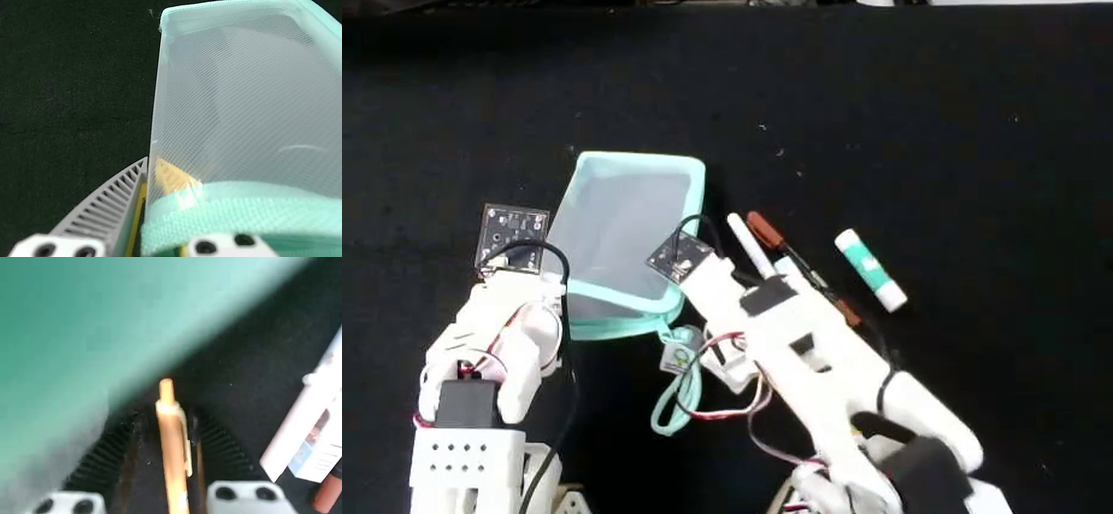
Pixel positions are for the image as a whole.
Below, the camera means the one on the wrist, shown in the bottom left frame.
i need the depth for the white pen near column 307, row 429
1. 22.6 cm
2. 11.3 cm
2. 11.3 cm

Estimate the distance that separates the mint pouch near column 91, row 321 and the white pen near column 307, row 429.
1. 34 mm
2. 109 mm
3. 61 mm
2. 109 mm

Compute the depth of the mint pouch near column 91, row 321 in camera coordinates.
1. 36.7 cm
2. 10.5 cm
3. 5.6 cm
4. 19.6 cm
2. 10.5 cm

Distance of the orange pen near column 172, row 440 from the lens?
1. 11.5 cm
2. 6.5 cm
1. 11.5 cm

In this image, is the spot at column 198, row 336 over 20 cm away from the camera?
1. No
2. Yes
1. No

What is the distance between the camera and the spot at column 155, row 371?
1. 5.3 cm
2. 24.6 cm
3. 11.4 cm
3. 11.4 cm

